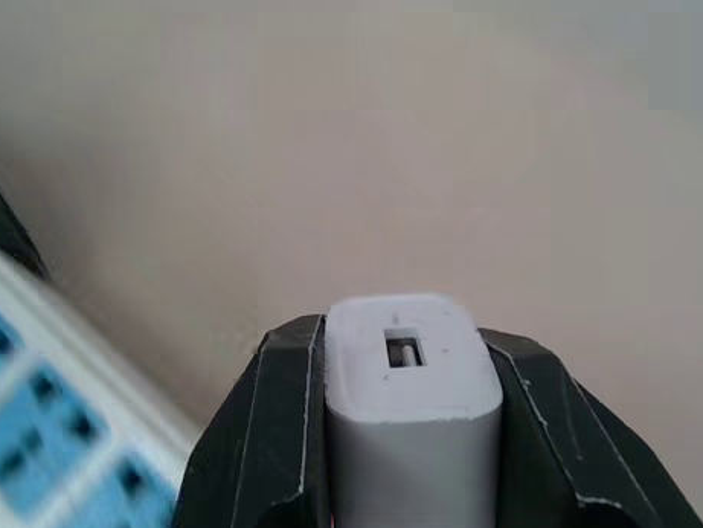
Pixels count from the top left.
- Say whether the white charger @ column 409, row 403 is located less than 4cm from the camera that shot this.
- no
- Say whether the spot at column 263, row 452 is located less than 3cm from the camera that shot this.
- no
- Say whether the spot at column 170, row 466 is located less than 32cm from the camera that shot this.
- yes
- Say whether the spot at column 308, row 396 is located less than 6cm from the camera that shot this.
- no
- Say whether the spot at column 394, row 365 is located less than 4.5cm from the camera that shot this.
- no
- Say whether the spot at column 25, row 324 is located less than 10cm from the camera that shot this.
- no
